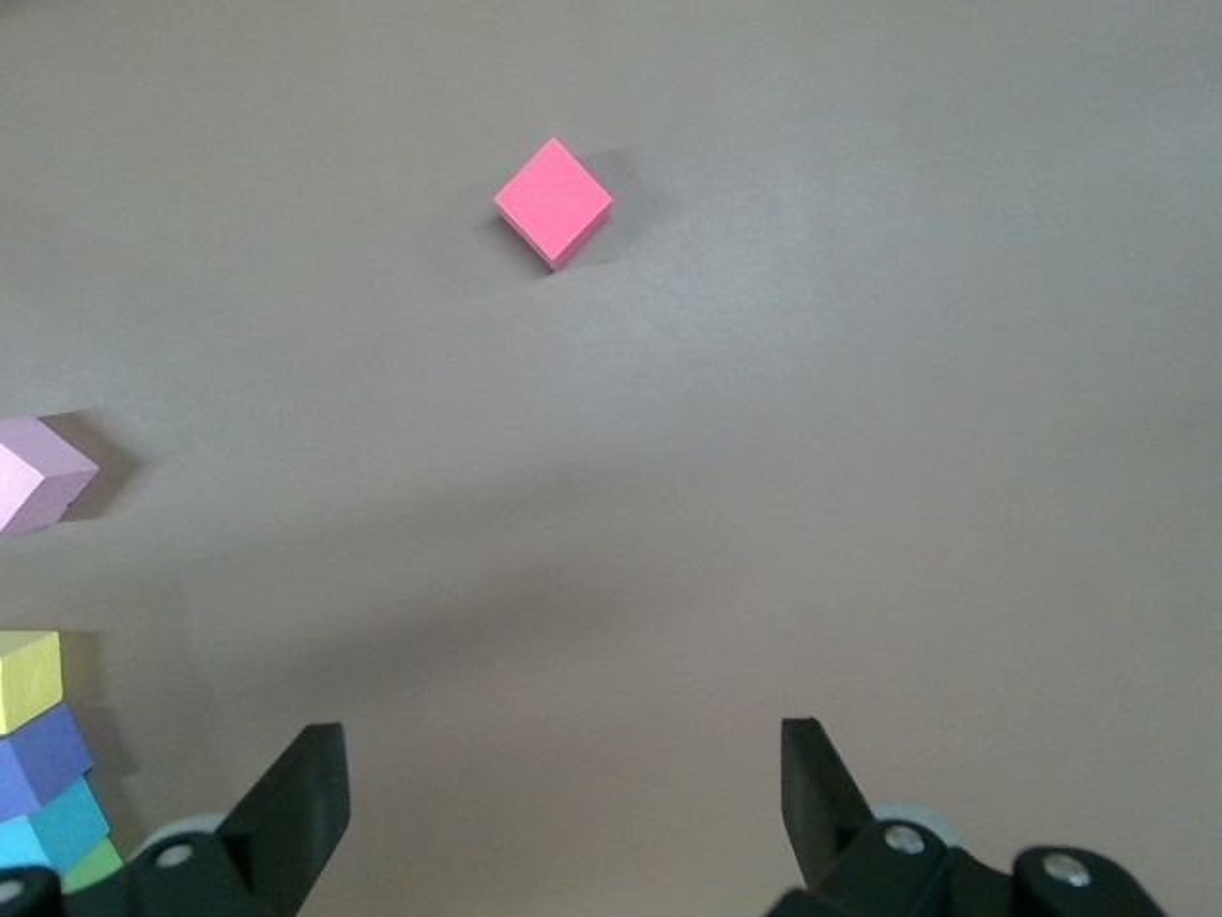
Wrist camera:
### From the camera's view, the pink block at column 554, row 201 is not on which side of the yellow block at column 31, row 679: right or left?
Left

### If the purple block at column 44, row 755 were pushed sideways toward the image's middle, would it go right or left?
Right

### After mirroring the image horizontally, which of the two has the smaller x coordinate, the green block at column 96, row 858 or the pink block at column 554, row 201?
The pink block

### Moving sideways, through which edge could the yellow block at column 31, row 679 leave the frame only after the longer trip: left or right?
Right

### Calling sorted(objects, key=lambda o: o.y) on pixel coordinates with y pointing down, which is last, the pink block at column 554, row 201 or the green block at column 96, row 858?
The green block

